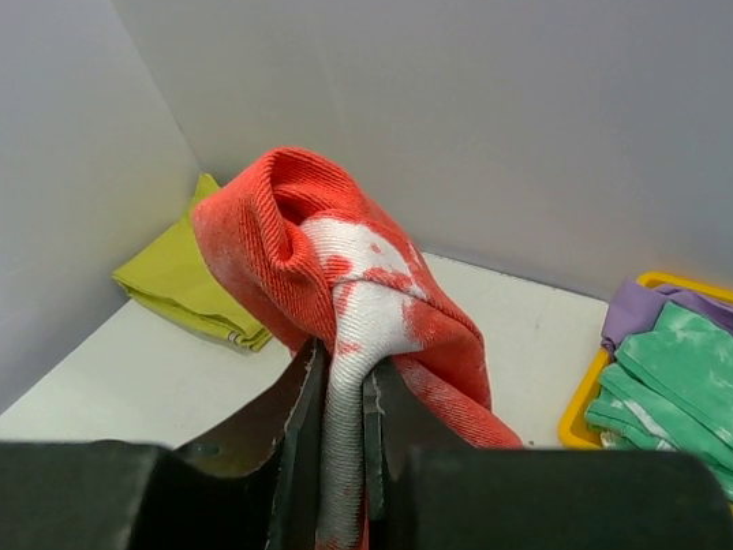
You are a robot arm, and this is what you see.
At which pixel can you see the purple cloth, and how far away, in mm? Answer: [629, 313], 555 millimetres
Does the photo show a yellow tray? Answer: Yep
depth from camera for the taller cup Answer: Taller cup not found
At what distance from the camera does the spot at pixel [599, 11] appear? Answer: 468 millimetres
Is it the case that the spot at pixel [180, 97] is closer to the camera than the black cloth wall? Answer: Not in the image
Locate a green mottled garment and estimate the distance from the camera (mm). Answer: [711, 384], 474 millimetres
